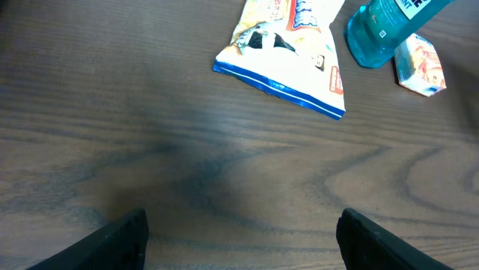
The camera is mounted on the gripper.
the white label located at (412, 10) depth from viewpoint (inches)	9.3
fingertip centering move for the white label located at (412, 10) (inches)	6.6 to the right / 3.1 up
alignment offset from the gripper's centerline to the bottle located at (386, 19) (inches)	6.1 to the right / 2.7 up
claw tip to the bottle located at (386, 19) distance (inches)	10.8
